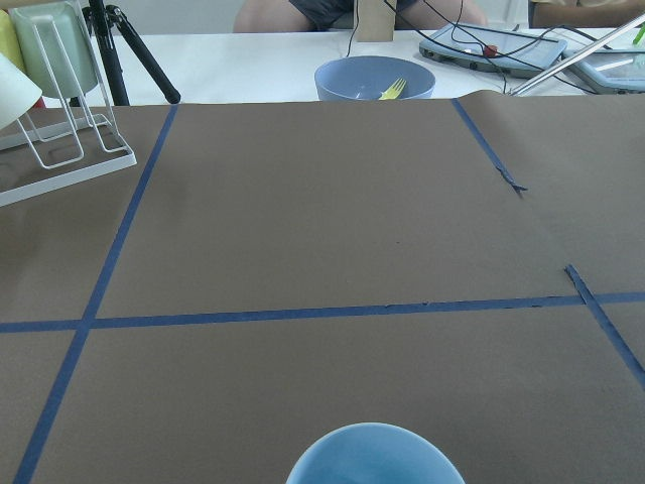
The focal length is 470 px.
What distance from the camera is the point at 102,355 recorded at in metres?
0.33

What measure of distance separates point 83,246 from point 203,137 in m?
0.22

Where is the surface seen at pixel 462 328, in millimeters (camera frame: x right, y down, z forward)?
(104, 62, 351)

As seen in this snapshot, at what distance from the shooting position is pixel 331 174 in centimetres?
51.4

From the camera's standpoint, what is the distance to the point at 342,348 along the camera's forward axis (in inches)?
13.25

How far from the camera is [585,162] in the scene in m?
0.54

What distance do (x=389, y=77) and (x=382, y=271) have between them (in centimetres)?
52.1

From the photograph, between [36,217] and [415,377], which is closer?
[415,377]

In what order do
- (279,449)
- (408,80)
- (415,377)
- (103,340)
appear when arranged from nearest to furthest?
(279,449) < (415,377) < (103,340) < (408,80)

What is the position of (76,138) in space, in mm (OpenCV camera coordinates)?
(-272, -117, 516)

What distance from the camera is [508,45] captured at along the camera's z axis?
1054 millimetres

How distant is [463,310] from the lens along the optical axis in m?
0.36

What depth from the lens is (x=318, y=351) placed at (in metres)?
0.33

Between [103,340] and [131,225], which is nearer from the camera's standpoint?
[103,340]

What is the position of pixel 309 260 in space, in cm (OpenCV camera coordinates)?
(-1.1, 1.4, 40.8)

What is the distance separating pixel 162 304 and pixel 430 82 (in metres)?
0.56

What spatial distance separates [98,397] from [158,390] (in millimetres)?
39

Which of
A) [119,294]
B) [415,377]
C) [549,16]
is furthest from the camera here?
[549,16]

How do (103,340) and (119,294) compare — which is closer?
(103,340)

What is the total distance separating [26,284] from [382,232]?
307 mm

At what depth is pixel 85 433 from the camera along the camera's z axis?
0.943 ft

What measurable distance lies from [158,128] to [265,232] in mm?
260

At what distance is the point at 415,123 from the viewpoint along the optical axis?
1.995 feet
